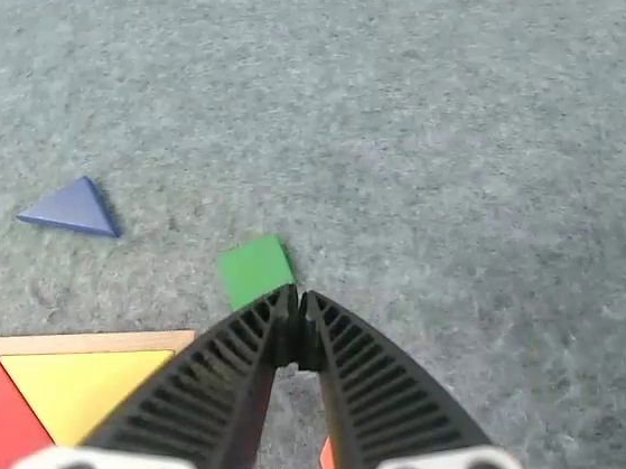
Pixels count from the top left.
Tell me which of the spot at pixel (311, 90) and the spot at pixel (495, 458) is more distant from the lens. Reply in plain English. the spot at pixel (311, 90)
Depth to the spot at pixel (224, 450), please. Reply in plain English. Roughly 8.1cm.
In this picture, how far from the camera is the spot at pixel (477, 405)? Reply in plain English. Approximately 24.1cm.
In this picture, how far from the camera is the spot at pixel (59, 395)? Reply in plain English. The spot at pixel (59, 395) sits about 26.6cm away.
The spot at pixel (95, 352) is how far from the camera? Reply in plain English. I'd say 27.3cm.
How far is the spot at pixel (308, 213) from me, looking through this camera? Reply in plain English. Looks like 29.7cm.
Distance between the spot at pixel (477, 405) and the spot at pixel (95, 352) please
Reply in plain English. They're about 19.6cm apart.
